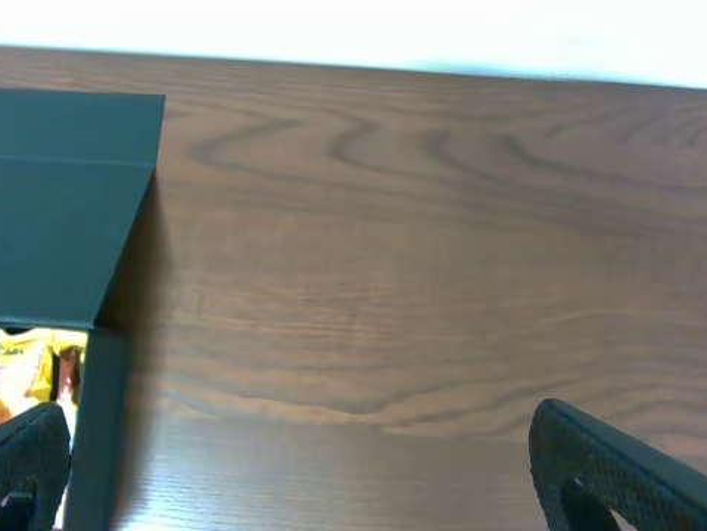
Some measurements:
distance, fingertips to the box lid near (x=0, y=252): 382 millimeters
